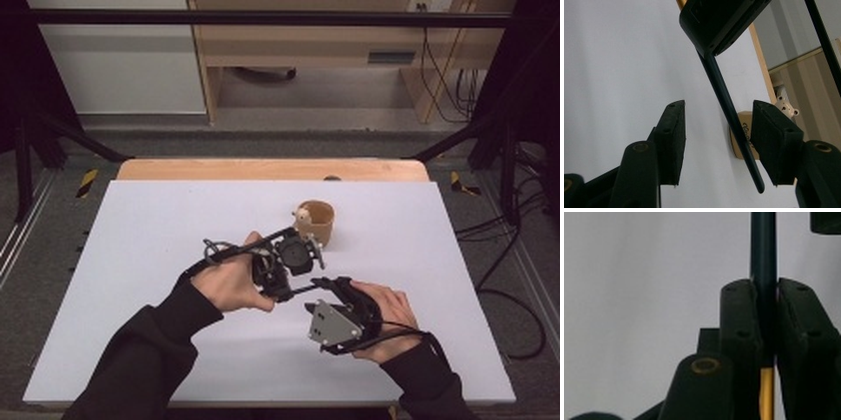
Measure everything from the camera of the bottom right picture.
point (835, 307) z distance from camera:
22.8 cm
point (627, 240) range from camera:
24.2 cm
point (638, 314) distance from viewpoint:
24.9 cm
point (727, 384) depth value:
6.5 cm
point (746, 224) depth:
22.7 cm
